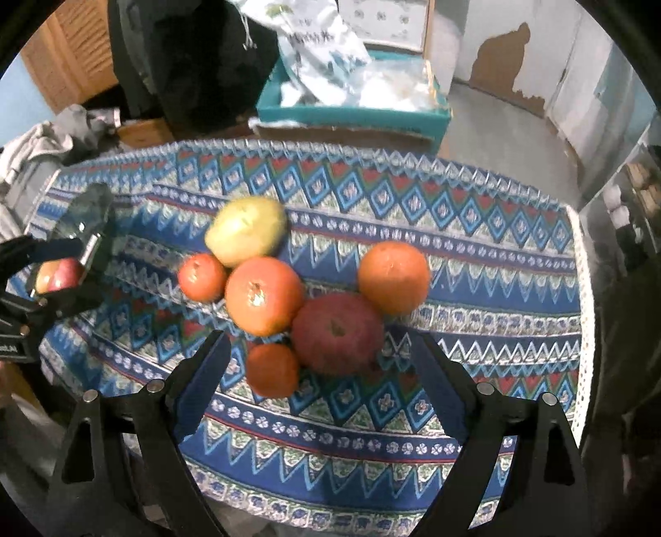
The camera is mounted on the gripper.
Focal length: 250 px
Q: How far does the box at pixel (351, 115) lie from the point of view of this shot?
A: ~381 mm.
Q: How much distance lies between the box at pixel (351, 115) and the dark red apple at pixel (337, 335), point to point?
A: ~373 mm.
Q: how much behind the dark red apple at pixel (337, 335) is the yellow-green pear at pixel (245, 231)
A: ~35 mm.
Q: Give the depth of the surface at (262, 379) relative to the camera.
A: ~178 mm.
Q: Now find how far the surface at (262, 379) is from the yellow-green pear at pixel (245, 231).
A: ~123 mm.
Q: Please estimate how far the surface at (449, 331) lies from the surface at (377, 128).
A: ~359 mm.
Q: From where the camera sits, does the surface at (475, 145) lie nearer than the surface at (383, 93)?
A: Nope.
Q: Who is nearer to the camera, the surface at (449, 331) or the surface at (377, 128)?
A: The surface at (449, 331).
